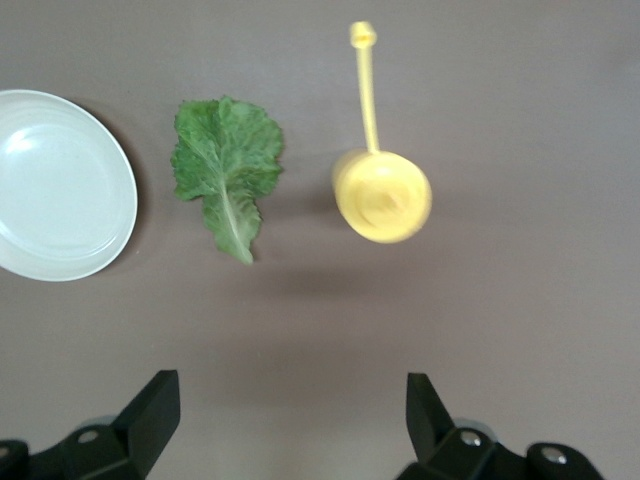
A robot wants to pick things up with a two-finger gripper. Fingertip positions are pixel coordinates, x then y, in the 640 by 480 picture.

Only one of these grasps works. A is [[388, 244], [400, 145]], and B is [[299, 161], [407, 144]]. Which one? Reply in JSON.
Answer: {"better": "A", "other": "slips"}

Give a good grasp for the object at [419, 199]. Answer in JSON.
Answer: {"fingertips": [[343, 236], [418, 151]]}

